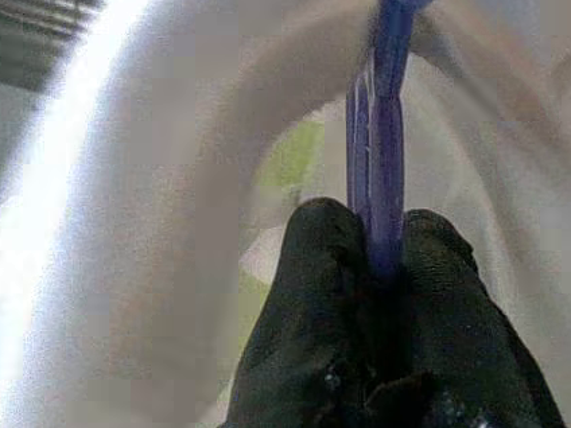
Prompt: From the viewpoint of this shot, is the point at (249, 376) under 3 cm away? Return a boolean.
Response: False

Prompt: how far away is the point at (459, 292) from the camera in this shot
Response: 7 cm

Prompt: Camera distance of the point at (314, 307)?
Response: 7 cm

